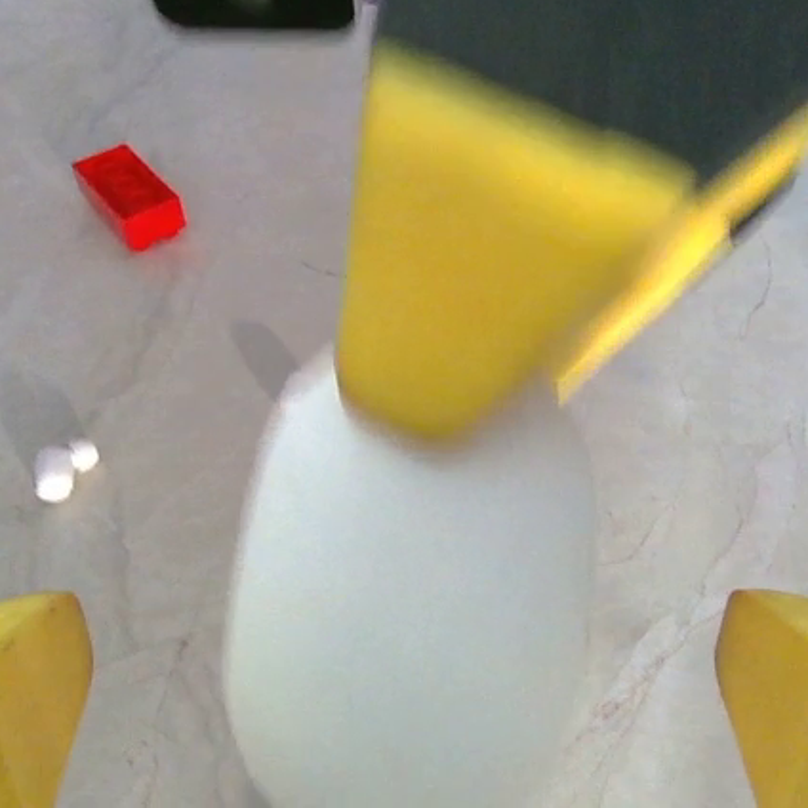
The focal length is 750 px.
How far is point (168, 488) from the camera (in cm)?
28.8
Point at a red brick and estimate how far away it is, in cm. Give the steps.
Location: (128, 197)
Edges: (106, 214), (157, 174)
Span in pixels = √((157 - 106)² + (214 - 174)²) = 65 px
True span ≈ 3.4 cm
Distance from the camera = focal length · true span / span in pixels = 750 · 3.4 / 65 = 39.2 cm
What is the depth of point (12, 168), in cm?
42.8
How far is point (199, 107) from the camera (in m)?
0.474
